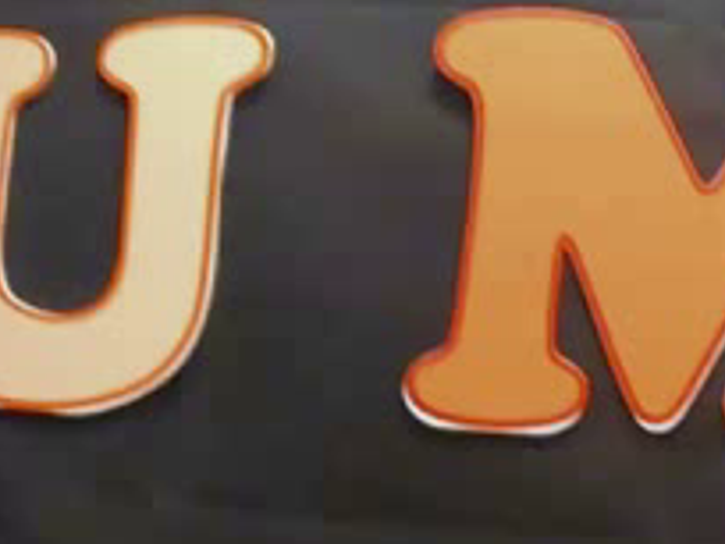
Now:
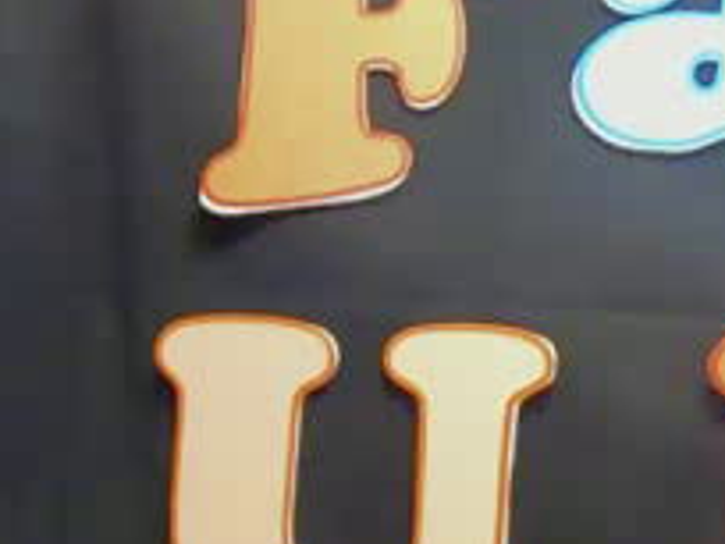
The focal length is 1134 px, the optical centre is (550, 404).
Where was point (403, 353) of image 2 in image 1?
[118, 52]
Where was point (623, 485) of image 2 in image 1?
[345, 182]
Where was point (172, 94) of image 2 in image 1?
out of view
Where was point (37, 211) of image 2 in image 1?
out of view
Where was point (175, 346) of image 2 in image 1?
out of view
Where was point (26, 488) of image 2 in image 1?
out of view
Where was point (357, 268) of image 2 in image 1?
out of view
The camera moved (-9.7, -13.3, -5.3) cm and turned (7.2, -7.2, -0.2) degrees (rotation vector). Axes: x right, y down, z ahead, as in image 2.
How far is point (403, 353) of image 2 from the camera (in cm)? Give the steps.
Match in image 1: (118, 52)
Lens distortion: too large to triangulate
Estimated depth ~ 83.0 cm
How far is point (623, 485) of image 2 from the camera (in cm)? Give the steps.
Match in image 1: (345, 182)
Lens distortion: too large to triangulate
Estimated depth ~ 81.8 cm
